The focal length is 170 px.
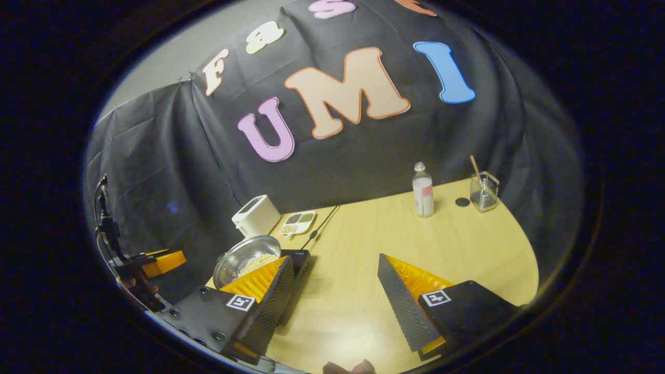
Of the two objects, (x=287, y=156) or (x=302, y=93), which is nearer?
(x=302, y=93)

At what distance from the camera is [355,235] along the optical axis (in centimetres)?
54.9

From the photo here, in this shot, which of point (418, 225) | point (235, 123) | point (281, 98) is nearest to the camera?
point (418, 225)

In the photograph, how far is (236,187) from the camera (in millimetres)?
843

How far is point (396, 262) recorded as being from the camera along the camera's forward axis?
0.115m

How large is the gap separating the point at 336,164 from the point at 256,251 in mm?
466

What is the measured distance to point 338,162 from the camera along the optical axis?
63.9 cm

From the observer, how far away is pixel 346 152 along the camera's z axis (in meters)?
0.608

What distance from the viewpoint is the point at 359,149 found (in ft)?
1.937

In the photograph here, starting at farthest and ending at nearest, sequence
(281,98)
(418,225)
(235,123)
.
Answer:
(235,123), (281,98), (418,225)

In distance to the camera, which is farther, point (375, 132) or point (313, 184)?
point (313, 184)

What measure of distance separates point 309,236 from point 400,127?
0.568 m

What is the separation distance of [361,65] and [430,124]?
33.2 centimetres

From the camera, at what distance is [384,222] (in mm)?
552

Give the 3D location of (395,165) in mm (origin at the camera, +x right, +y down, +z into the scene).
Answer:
(235, -111, 595)

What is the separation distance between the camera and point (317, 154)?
2.085 ft

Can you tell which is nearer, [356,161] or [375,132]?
[375,132]

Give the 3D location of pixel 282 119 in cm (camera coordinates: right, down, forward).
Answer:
(-19.6, -31.9, 57.6)

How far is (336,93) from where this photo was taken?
18.85 inches

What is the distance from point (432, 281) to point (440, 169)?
0.617m

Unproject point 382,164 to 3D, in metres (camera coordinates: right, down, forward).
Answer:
(0.188, -0.113, 0.606)

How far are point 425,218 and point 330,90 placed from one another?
23.02 inches

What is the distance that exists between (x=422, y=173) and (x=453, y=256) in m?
0.283
